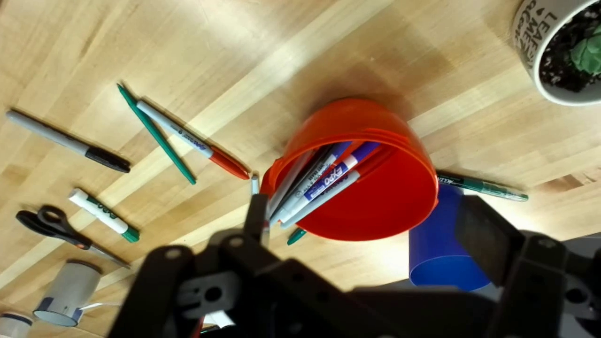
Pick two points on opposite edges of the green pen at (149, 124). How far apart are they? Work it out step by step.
Actual span ≈ 14.2 cm
Edge pixels: (117, 84), (195, 183)
Span in pixels = √((195 - 117)² + (183 - 84)²) = 126 px
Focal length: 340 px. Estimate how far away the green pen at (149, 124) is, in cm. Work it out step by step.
Depth = focal length · actual span / span in pixels = 340 · 14.2 / 126 = 38.3 cm
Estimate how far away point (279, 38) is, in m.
0.284
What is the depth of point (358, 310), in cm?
7.6
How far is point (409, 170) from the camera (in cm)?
29.9
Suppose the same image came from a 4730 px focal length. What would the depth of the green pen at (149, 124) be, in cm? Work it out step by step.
Depth = focal length · actual span / span in pixels = 4730 · 14.2 / 126 = 533.1 cm
